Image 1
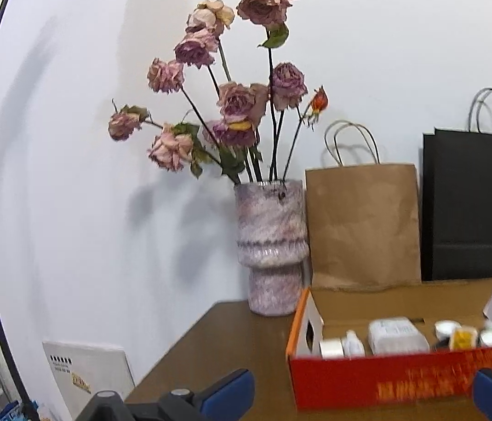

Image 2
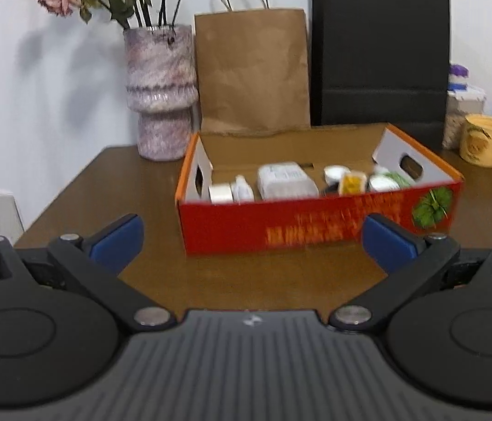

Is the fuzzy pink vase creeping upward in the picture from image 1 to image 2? Yes.
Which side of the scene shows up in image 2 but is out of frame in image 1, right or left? Right.
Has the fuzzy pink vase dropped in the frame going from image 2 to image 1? Yes.
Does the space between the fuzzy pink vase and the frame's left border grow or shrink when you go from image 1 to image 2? Shrink.
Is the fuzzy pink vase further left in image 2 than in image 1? Yes.
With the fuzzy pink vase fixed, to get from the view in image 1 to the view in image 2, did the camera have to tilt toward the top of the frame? No.
